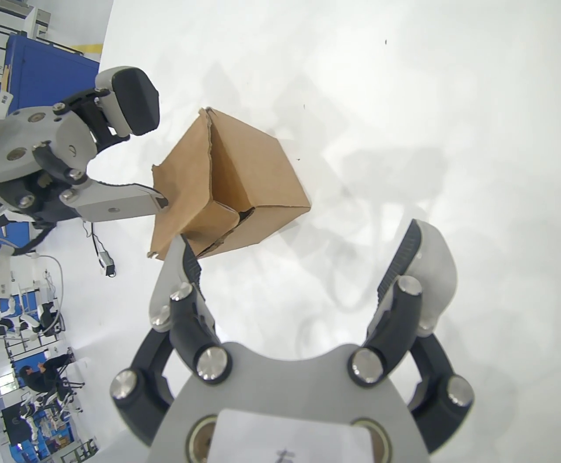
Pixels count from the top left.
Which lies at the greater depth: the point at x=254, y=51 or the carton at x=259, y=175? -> the point at x=254, y=51
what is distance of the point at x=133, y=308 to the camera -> 1949 millimetres
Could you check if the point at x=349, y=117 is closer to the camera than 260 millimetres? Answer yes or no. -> yes
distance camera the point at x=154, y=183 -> 158 millimetres
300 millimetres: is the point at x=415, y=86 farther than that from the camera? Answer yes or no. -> no
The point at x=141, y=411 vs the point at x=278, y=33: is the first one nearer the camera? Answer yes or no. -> yes
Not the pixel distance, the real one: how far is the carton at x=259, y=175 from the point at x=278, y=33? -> 160 millimetres
